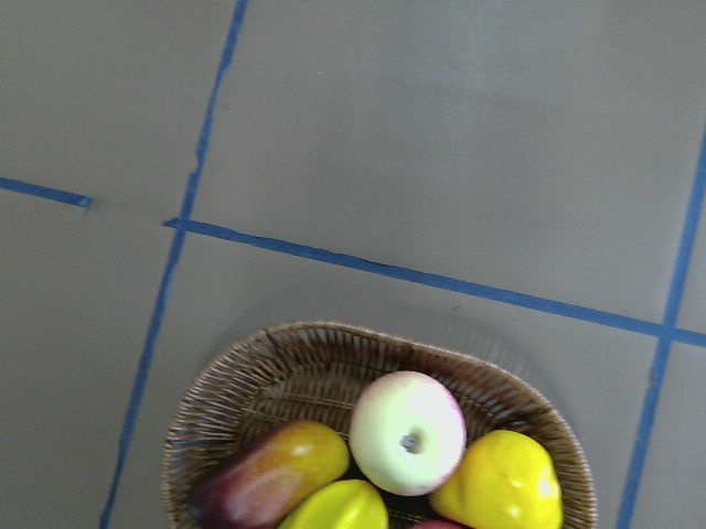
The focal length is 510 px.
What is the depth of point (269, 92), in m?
0.438
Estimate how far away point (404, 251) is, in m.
0.415
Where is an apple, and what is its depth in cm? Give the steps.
Pixel: (408, 424)
Edge pixels: (380, 487), (434, 379)
Size in the image = √((434 − 380)² + (487 − 379)²) = 121 px
Real size ≈ 7.9 cm
Distance = focal length × real size ÷ size in the image = 510 × 7.9 ÷ 121 = 33.3 cm
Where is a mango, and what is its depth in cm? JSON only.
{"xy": [248, 490], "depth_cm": 34.8}
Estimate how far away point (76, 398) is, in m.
0.438
